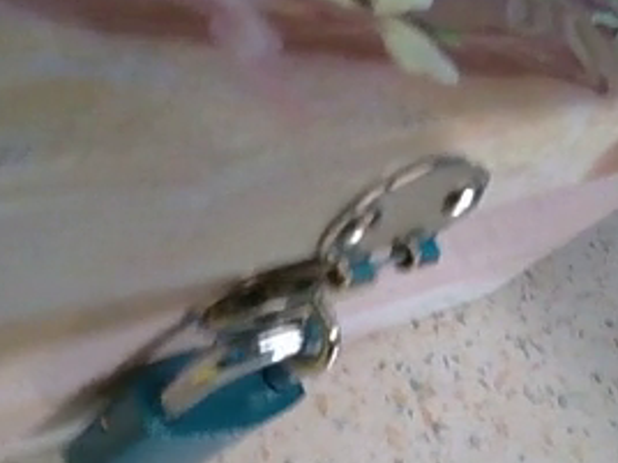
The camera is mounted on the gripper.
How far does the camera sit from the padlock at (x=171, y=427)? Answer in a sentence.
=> The range from the camera to the padlock at (x=171, y=427) is 10.7 cm.
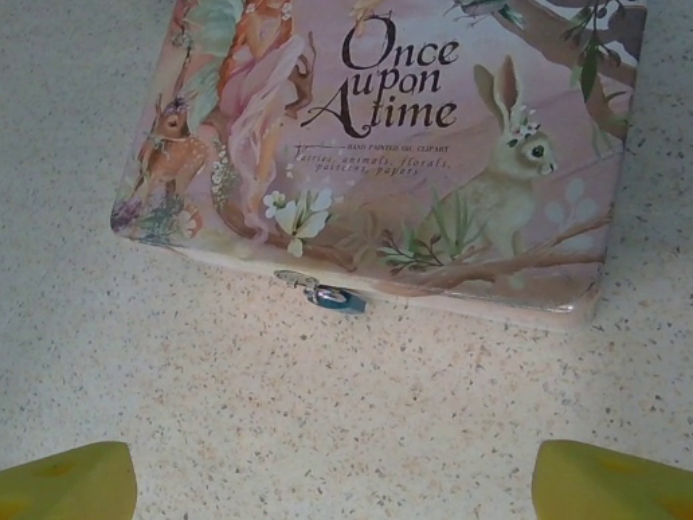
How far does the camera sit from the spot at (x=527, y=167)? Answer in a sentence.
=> The range from the camera to the spot at (x=527, y=167) is 19.8 cm.
